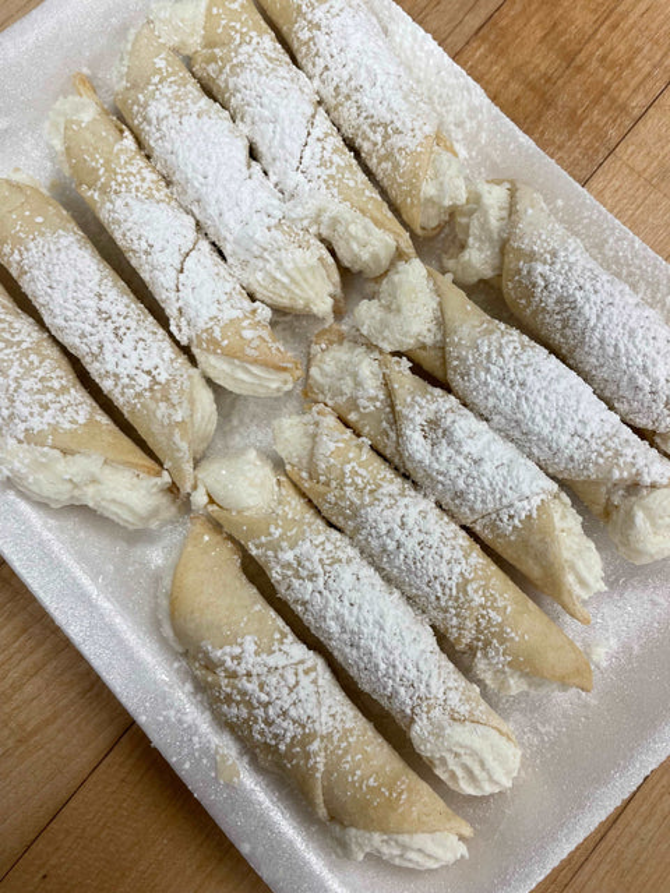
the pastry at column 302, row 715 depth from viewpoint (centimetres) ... 37
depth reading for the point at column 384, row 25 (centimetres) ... 41
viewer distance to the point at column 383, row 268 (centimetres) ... 39
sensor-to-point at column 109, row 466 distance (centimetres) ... 38
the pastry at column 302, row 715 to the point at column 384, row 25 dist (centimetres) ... 21
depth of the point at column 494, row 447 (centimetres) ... 38
